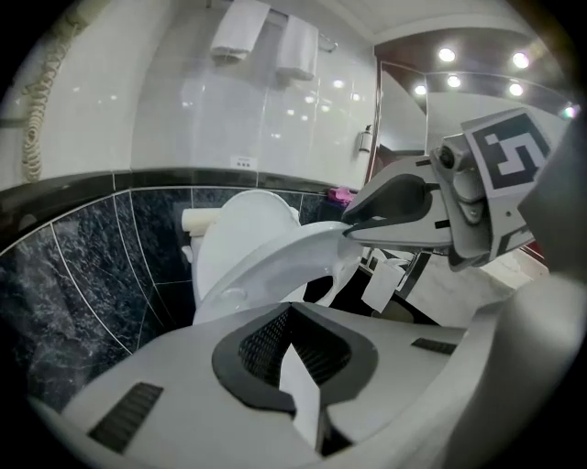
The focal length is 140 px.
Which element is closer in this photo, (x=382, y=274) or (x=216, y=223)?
(x=216, y=223)

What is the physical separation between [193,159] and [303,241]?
488 mm

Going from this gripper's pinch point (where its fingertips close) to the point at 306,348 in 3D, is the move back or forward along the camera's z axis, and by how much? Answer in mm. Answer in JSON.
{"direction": "back", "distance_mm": 30}

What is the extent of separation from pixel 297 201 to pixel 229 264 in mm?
422

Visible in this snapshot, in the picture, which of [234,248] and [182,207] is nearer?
[234,248]

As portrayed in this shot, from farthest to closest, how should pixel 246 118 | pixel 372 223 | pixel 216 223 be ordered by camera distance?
pixel 246 118, pixel 216 223, pixel 372 223

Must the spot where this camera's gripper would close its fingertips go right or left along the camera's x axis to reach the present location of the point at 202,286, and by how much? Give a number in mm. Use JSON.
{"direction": "left", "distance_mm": 238}

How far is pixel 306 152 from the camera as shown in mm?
566

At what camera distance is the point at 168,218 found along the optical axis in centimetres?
40.1

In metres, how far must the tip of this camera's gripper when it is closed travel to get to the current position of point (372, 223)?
0.095

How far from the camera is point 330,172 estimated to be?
0.670 metres

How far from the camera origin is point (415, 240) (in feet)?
0.298

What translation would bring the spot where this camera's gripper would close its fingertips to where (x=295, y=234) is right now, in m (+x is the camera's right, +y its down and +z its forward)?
(-0.004, -0.052, 0.017)

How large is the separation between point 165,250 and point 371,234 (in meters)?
0.647

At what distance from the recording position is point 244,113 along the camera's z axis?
38.8cm

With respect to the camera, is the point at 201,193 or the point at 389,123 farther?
the point at 389,123

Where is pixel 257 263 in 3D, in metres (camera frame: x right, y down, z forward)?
(-0.030, 0.028, 0.119)

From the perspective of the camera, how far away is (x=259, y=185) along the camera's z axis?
0.525m

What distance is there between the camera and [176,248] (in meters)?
0.450

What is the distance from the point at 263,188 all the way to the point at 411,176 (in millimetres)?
506

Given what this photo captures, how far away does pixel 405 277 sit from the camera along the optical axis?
1.245ft

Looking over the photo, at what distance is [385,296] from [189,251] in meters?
0.694

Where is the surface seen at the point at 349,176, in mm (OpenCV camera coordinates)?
(345, -329, 747)

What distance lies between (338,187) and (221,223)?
64.6 centimetres

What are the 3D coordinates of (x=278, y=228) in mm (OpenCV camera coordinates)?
(-38, -11, 409)

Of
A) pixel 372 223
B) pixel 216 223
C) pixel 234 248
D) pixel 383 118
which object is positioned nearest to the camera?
pixel 372 223

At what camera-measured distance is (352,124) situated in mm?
615
